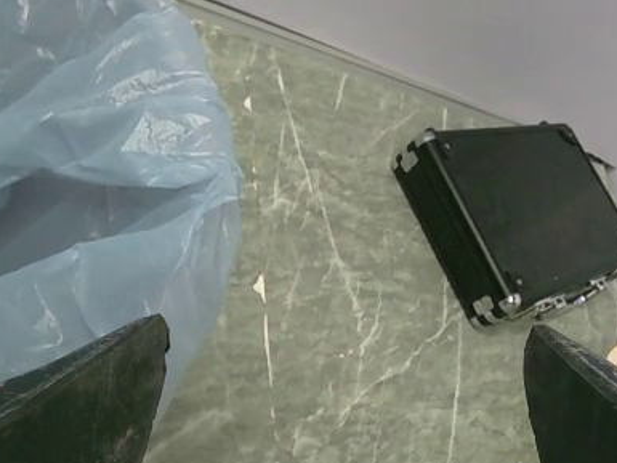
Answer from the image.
Camera-to-spot at pixel (561, 252) range (mm)? Roughly is fine.
Answer:
664
how far away is the spot at pixel (561, 239) from the camera in this shot
Answer in mm. Roughly is fine.
Answer:
676
If I'm looking through this camera, how far away is the spot at pixel (254, 428) (mm)? Roughly is fine.
Answer:
463
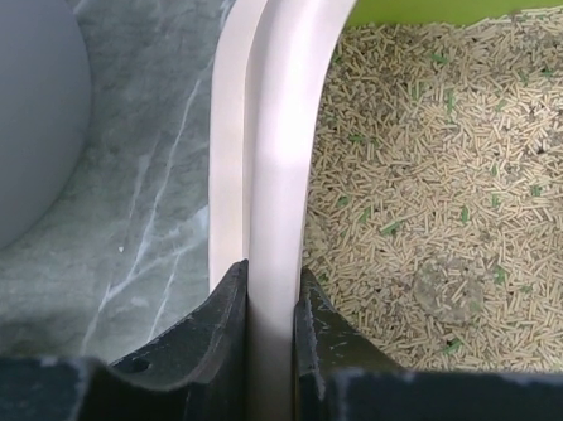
Camera-to-spot at pixel (107, 211) range (mm)? Roughly is fine.
Answer:
263
how far away is the spot at pixel (448, 216) from the camera in this shot
Answer in mm. Roughly is fine.
Answer:
252
If I'm looking through this camera, how far away is the spot at pixel (38, 110) (mm)? Roughly is fine.
Answer:
216
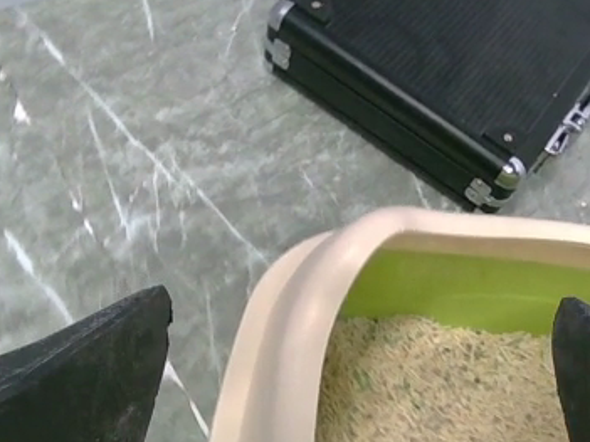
Camera-to-spot at pixel (173, 96) range (mm)? Roughly is fine.
Answer:
476
how far away is the spot at pixel (506, 27) from the camera in this shot
Answer in mm. Roughly is fine.
Answer:
475
If I'm looking through this camera, how far away is the spot at pixel (350, 389) (mm)? Roughly is fine.
Answer:
366
